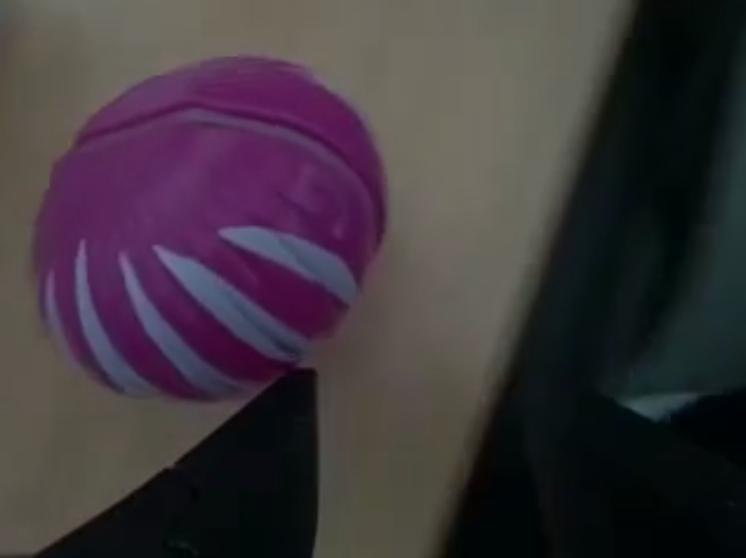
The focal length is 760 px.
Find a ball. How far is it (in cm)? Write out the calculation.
Location: (212, 217)
Edges: (96, 375), (319, 83)
Apparent size = sqrt((319 - 96)^2 + (375 - 83)^2) = 367 px
Actual size ≈ 5.2 cm
Depth = focal length * actual size / apparent size = 760 * 5.2 / 367 = 10.8 cm
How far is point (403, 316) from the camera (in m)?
0.138
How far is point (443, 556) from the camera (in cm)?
13.1
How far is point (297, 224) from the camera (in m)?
0.101
